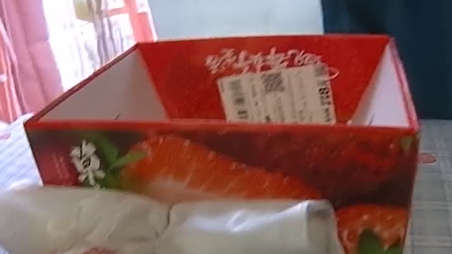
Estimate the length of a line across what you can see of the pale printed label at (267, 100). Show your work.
Physical size ≈ 12.9 cm
Edge pixels: (223, 106), (331, 92)
Size in pixels = √((331 − 223)² + (106 − 92)²) = 109 px
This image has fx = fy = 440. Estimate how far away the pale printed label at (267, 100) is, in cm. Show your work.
Depth = focal length × physical size ÷ size in pixels = 440 × 12.9 ÷ 109 = 52.1 cm
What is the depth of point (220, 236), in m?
0.241
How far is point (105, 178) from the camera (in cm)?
34.3
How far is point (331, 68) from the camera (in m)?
0.460
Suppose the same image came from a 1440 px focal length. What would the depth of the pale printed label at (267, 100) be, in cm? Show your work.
Depth = focal length × physical size ÷ size in pixels = 1440 × 12.9 ÷ 109 = 170.4 cm
